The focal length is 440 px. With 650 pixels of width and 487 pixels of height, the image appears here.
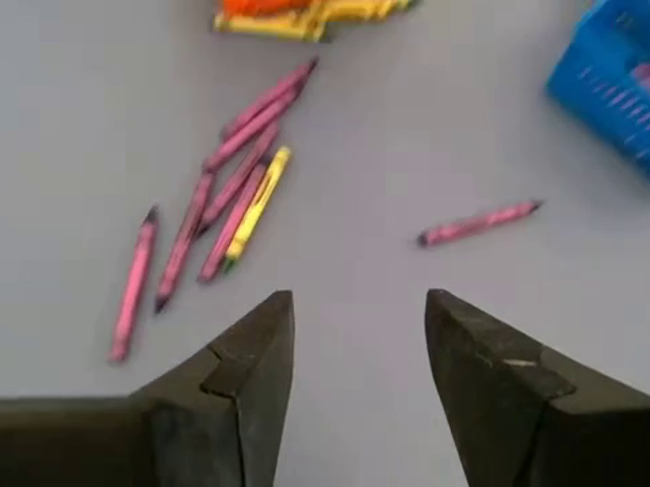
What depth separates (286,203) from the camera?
283 millimetres

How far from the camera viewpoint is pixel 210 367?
0.218 feet

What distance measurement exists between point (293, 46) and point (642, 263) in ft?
0.945

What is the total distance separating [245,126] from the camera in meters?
0.290

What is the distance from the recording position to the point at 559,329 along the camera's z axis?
28.0 cm

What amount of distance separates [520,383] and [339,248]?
0.213 m

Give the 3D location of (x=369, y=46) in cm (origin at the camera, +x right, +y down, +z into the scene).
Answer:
(3.3, -14.7, 32.9)

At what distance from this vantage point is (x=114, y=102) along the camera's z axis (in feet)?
0.948

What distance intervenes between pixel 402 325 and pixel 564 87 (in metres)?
0.216

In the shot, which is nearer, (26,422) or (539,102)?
(26,422)

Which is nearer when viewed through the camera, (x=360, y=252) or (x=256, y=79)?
(x=360, y=252)

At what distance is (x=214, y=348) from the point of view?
0.073m

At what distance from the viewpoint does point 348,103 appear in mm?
311

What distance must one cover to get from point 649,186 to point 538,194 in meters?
0.089

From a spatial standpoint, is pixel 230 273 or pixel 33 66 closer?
pixel 230 273

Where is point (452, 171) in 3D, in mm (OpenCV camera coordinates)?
(88, -50, 305)

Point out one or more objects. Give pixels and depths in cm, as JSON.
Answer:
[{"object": "single purple crayon", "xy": [475, 222], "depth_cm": 29.0}]

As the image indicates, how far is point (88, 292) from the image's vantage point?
0.826 ft
